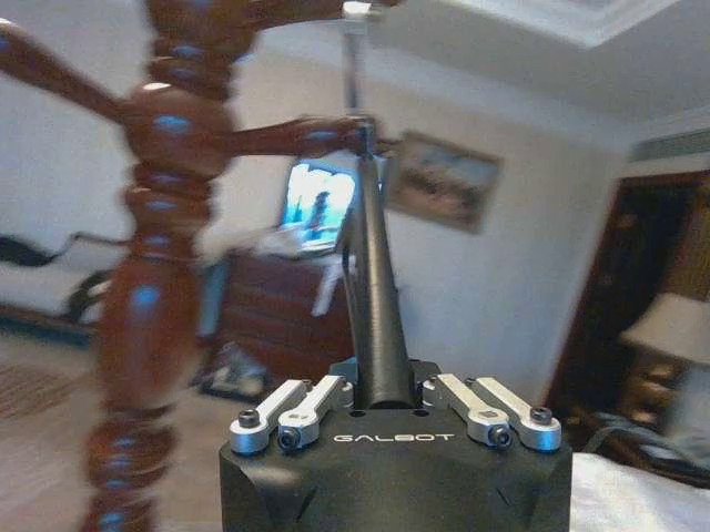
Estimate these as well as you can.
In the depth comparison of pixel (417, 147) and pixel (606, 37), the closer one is pixel (606, 37).
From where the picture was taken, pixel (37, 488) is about 1.57 m away.
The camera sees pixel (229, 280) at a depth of 2.73 m.
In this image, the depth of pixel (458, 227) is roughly 3.32 m.
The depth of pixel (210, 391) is 2.60 m.
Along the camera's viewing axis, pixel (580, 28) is 2.24 m out.
